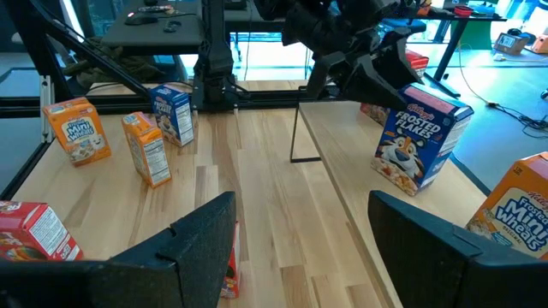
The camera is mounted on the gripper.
<question>Relative to my fingertips, how far to the side is the blue cereal box at column 423, row 131? (Unit: centimetres)</question>
<answer>Lining my fingers up with the blue cereal box at column 423, row 131 takes a sideways move of 15.9cm right.</answer>
<question>Is the orange box at column 143, row 133 further left than the gripper is? Reply YES or NO.</question>
<answer>YES</answer>
<question>If the end effector travels 10cm straight along where it's pointed, does it stop short of the blue cereal box at column 423, row 131? Reply YES or NO.</question>
<answer>YES</answer>
<question>how much further forward from fingertips to the orange box at column 143, row 133
(Unit: centimetres)</question>
<answer>The orange box at column 143, row 133 lies ahead of the gripper tips, along the gripper axis, by 35.2cm.</answer>
